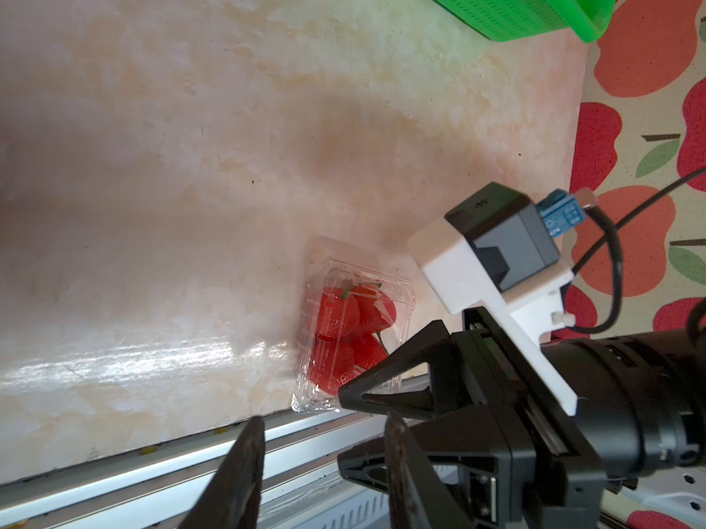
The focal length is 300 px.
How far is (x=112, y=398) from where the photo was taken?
6.16 inches

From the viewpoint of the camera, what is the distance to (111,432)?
0.158 metres

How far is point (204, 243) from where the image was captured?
0.595 ft

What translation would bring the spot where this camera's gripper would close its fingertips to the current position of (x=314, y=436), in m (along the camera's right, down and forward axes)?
(-0.024, 0.091, 0.162)

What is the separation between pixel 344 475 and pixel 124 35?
0.246m

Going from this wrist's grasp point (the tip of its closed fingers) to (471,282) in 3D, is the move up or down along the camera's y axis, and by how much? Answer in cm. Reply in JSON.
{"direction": "up", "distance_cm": 4.3}

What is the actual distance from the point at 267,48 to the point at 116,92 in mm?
100

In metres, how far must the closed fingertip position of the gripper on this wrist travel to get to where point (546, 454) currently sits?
0.095

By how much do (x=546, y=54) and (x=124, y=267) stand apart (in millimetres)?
614

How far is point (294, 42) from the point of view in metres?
0.209

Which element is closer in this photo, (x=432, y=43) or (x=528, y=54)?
(x=432, y=43)

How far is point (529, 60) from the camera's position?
0.448 meters

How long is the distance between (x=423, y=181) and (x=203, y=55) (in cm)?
22.4

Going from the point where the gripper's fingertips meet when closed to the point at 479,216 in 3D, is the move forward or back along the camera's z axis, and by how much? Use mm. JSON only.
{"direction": "forward", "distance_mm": 24}

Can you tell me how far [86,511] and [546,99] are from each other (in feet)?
2.236

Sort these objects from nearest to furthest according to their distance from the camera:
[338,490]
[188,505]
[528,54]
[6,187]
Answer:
[6,187] → [188,505] → [338,490] → [528,54]

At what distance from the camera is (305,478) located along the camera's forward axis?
0.255 metres

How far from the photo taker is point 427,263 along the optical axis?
0.387 feet

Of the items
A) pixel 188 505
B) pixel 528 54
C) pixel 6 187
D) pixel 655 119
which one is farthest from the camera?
pixel 655 119

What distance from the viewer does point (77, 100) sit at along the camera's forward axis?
0.134 m

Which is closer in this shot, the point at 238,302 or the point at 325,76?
the point at 238,302

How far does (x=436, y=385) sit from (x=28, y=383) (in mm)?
218

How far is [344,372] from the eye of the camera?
0.726 ft

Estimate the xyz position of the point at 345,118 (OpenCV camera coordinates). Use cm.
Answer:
(-0.7, -11.4, 24.6)

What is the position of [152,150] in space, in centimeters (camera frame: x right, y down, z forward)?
(-11.6, -6.2, 15.8)

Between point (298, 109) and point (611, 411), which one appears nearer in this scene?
point (611, 411)

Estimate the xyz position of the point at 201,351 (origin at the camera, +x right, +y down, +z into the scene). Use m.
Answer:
(-0.101, 0.054, 0.187)
